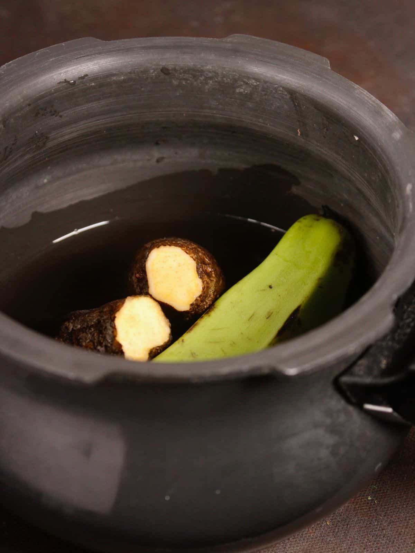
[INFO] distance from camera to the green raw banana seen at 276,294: 21 inches
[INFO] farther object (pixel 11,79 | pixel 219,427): pixel 11,79
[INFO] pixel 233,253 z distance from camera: 23 inches
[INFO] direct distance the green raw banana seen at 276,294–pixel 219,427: 5 inches
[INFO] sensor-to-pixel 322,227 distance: 22 inches
